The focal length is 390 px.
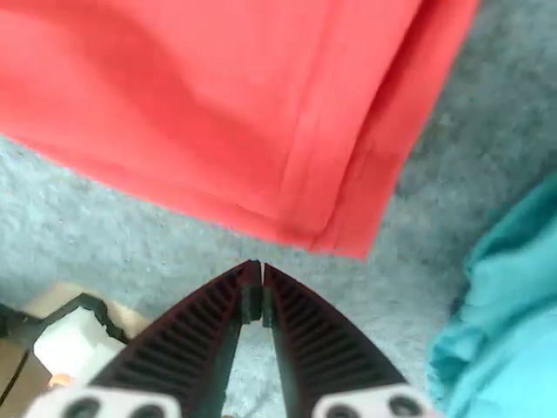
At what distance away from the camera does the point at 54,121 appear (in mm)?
151

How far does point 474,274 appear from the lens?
0.138 m

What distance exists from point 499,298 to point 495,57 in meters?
0.079

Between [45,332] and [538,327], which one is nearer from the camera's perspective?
[538,327]

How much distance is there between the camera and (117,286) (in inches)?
8.93

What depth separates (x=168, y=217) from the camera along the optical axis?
0.186 meters

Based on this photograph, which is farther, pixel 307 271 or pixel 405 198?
pixel 307 271

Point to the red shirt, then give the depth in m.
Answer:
(262, 114), 0.140 m

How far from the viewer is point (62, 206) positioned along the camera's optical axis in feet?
0.645

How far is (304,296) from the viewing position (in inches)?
4.44

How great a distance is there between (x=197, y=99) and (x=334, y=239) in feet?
0.249

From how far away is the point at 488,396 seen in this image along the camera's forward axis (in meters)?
0.152

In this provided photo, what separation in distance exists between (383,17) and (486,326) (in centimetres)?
11.3

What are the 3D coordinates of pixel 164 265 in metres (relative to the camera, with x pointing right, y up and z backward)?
(-0.065, -0.029, -0.207)

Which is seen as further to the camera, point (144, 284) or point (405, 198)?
point (144, 284)

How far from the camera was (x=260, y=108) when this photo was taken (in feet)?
0.456

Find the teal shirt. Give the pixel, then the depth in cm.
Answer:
[505, 340], 13.8 cm

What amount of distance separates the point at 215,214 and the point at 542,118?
12.5 cm

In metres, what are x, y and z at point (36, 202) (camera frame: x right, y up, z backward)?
(-0.126, 0.004, -0.199)
